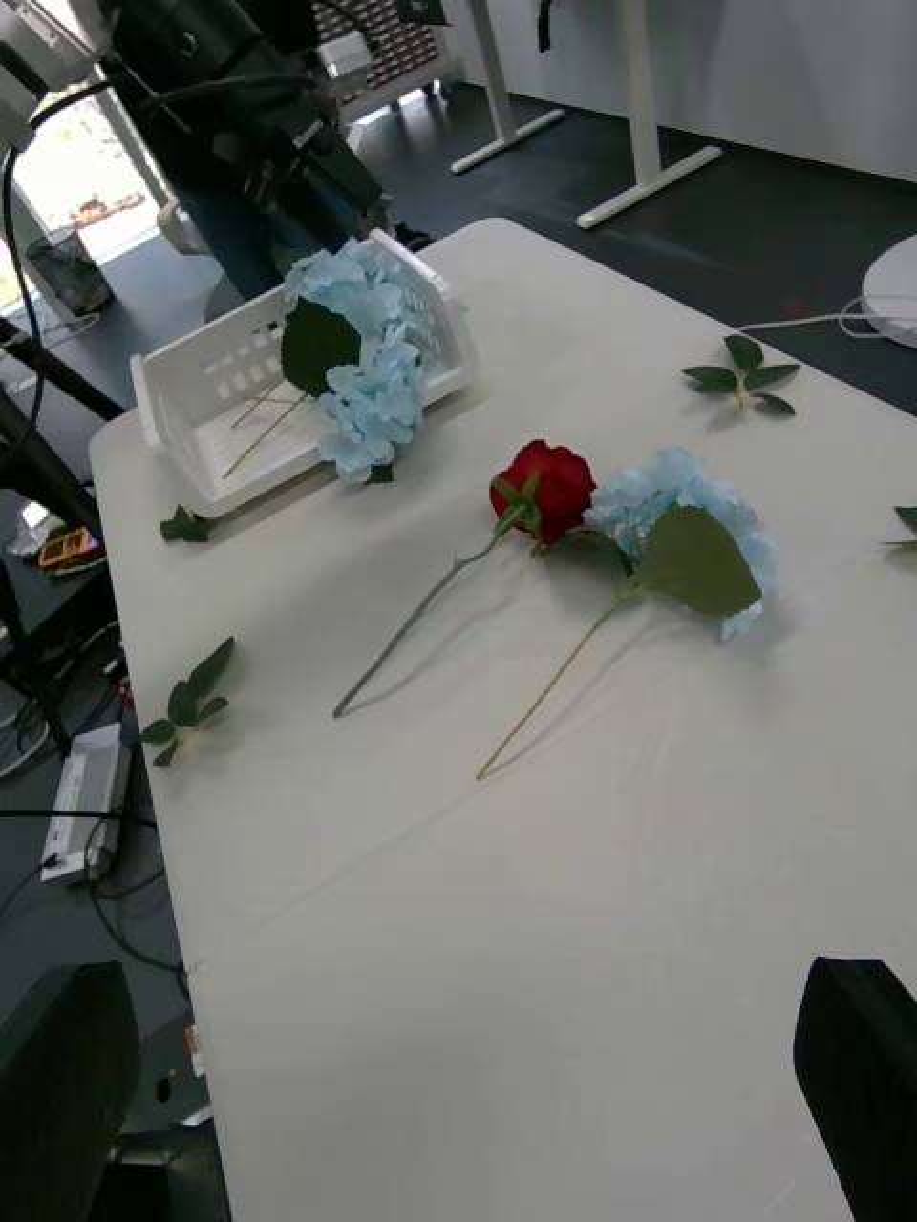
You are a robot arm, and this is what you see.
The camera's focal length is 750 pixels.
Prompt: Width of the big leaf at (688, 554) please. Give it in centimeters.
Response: around 8.6 centimeters

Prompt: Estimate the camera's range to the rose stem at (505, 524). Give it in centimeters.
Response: around 65.9 centimeters

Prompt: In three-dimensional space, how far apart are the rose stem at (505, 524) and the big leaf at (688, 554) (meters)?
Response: around 0.182 meters

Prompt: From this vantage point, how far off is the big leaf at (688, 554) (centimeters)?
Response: around 52.7 centimeters

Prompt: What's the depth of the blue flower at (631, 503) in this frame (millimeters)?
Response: around 591 millimeters

